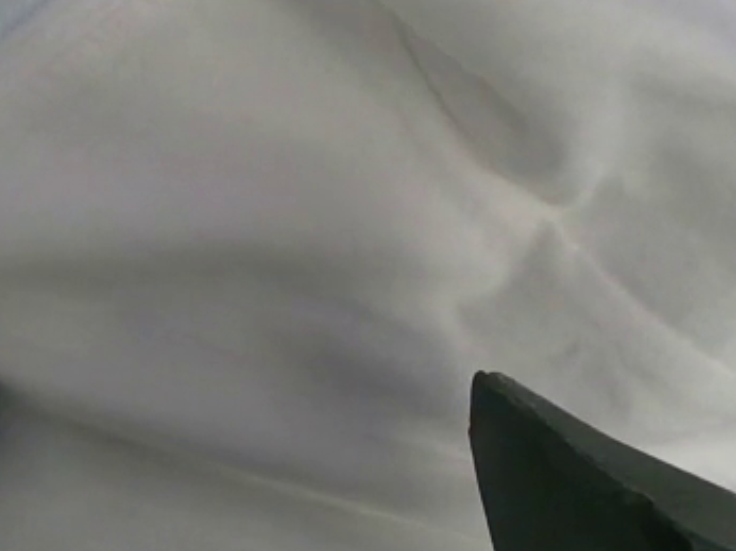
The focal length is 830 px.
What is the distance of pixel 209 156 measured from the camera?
146mm

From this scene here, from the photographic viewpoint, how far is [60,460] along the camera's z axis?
0.506 ft

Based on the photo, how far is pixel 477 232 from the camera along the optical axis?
0.544 feet

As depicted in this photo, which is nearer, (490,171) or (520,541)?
(520,541)

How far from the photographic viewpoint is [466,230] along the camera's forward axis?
16.5 centimetres

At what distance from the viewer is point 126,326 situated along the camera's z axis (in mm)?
150

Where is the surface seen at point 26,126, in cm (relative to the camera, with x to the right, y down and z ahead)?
(-5.9, -2.6, 13.6)

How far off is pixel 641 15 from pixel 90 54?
0.326 ft

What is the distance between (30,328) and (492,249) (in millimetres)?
90

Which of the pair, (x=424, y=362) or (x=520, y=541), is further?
(x=424, y=362)

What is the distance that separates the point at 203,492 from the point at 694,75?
0.12m

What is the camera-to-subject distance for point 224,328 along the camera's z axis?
155mm

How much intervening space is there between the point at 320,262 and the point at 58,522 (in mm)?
71

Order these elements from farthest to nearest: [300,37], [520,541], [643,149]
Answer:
[643,149], [300,37], [520,541]

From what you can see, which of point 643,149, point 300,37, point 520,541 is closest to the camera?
point 520,541

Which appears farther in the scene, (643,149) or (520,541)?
(643,149)

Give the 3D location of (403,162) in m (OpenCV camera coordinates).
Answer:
(0.006, -0.021, 0.158)

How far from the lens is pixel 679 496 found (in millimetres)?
92

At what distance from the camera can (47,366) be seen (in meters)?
0.15

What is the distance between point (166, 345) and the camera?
0.502 ft

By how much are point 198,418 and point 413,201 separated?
5.8 cm

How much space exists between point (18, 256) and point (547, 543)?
0.10m

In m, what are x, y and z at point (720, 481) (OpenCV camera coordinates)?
(0.078, 0.046, 0.196)
